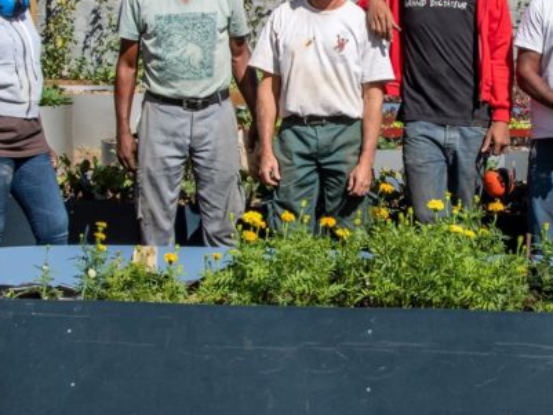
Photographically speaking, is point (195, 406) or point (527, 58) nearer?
point (195, 406)

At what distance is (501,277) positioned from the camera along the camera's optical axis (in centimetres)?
384

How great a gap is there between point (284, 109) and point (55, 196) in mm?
982

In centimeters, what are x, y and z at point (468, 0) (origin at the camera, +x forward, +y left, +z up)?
(492, -71, 77)

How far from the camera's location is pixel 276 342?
3687 millimetres

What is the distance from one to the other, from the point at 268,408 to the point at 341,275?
0.47 metres

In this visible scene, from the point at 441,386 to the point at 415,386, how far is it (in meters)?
0.07

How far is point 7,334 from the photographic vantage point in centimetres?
386

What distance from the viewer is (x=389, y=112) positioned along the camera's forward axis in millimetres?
8739

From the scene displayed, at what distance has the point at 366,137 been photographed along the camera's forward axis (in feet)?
16.2

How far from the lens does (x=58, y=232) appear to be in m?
5.32

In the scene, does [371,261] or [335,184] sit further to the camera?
[335,184]

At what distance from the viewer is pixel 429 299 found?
148 inches

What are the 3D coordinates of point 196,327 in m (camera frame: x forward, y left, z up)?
(3.73, 0.22, -0.33)

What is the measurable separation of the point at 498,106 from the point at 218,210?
117cm

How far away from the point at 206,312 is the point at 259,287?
0.26 metres

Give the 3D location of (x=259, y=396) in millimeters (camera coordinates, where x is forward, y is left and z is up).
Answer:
(3703, 42, -513)

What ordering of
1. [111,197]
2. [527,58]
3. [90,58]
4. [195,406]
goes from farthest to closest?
[90,58] > [111,197] > [527,58] > [195,406]

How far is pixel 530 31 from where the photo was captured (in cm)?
484

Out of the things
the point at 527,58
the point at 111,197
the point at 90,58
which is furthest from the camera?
the point at 90,58

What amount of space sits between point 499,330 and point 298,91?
5.40ft

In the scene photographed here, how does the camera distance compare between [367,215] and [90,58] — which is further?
[90,58]

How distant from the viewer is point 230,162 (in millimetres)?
5273
